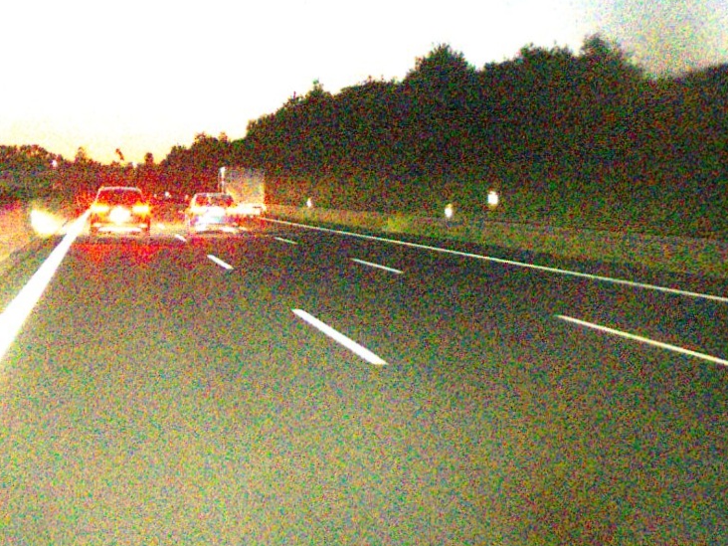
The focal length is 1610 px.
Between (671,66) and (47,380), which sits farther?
(671,66)

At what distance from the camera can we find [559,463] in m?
9.62

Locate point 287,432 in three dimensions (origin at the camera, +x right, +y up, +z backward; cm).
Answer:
(-50, -99, -1058)

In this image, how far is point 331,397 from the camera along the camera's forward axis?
12.5 m

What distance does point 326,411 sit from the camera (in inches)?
462

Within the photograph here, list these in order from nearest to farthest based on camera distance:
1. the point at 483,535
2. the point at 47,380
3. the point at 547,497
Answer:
the point at 483,535
the point at 547,497
the point at 47,380

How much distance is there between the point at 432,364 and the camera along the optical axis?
1504 centimetres

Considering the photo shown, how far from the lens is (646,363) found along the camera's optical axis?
609 inches

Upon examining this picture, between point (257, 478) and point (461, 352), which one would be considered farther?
point (461, 352)

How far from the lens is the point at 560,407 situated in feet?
40.2

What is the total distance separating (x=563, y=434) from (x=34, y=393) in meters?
4.00

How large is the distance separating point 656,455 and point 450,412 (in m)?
2.06

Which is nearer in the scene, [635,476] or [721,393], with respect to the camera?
[635,476]

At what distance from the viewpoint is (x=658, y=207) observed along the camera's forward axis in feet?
169

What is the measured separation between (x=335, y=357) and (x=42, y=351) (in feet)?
9.12

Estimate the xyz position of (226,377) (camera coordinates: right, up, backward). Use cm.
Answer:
(-116, -84, -1364)

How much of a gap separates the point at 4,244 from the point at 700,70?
47913 millimetres

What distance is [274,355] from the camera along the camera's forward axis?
15.6m

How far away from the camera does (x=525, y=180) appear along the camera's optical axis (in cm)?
7503

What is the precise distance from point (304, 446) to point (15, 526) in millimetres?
2930

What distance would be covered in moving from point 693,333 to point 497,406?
762cm

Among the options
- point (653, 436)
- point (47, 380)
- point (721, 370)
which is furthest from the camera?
point (721, 370)

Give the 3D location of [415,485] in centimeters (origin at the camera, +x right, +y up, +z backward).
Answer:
(27, -109, -883)
